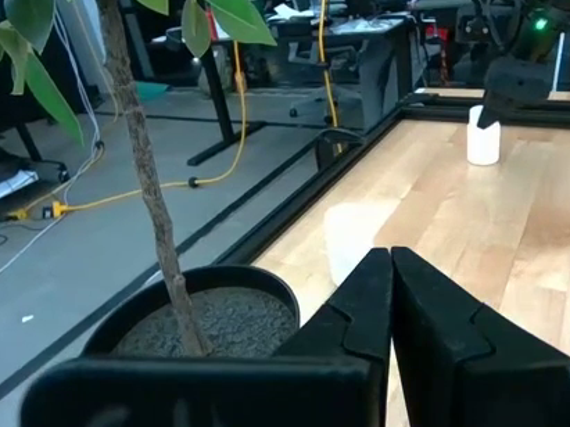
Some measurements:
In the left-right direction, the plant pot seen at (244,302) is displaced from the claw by 6.7 centimeters left.
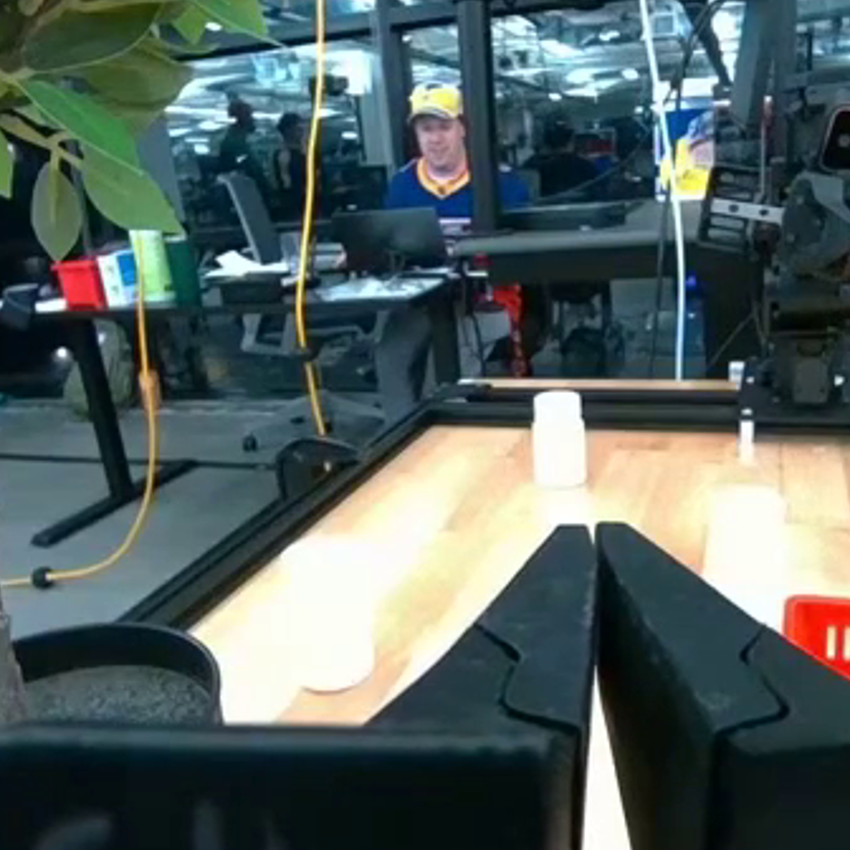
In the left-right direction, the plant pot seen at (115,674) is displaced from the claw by 14.7 centimeters left.
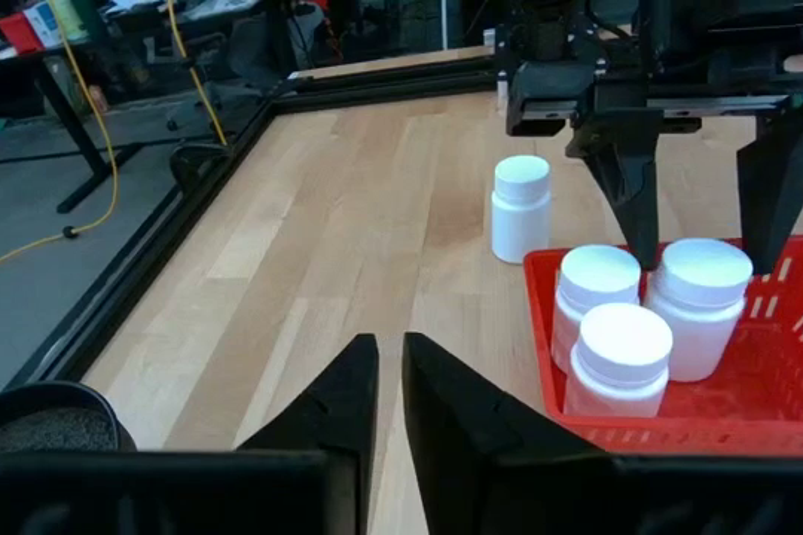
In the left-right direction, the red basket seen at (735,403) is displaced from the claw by 18.1 centimeters right.
